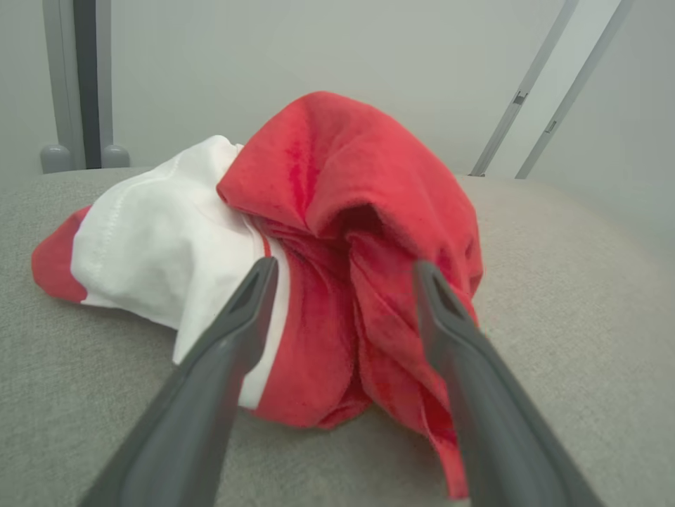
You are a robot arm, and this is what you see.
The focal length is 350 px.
Which of the clothing at (336, 184) or the point at (650, 457) is the shorter distance from the camera? the clothing at (336, 184)
Can you tell how far the point at (641, 491) is from the camera? 174 millimetres
What's the distance to the point at (125, 207) from the camera position? 167 millimetres
Estimate the distance from the camera to the point at (493, 302). 273 millimetres
Quick one: depth of the point at (200, 61)? 553 millimetres
I need to know: is the point at (353, 217) over 60 millimetres from the camera? yep
I want to know how far the point at (295, 46) is from the camera. 615 millimetres
Estimate how far the clothing at (336, 184) lies from the point at (641, 491) in the physical scene. 233 millimetres
